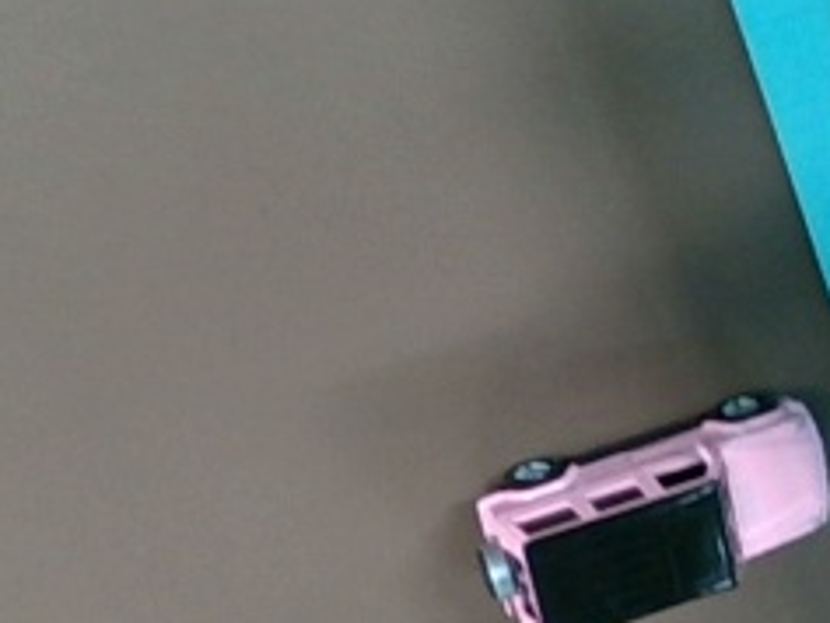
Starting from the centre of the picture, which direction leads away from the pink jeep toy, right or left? Left.
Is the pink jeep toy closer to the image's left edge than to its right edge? No.
